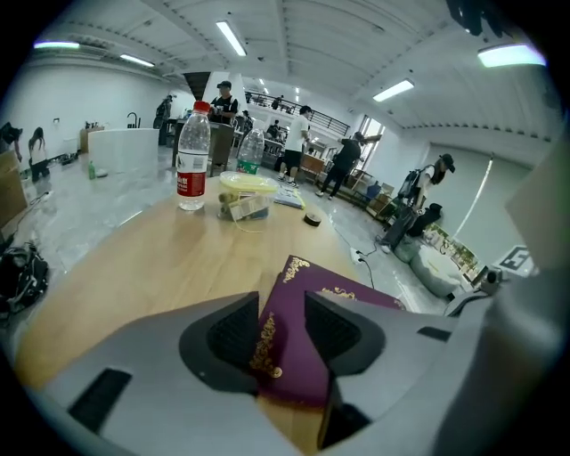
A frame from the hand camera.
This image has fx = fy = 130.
distance camera to point <337, 221>: 1.88 meters.
point <371, 307> observed depth: 0.07 meters.
range point <337, 221> to point <302, 166>: 2.35 meters.
foreground pick, point <258, 240> vs point <221, 344>: Point <221, 344>.
real distance point <221, 344> to point <371, 307>: 0.10 meters.
point <372, 194> compared to point <279, 130>, nearer: Point <372, 194>.
point <302, 166> depth: 3.55 meters.
range point <372, 194> to point <279, 130>: 4.02 meters.
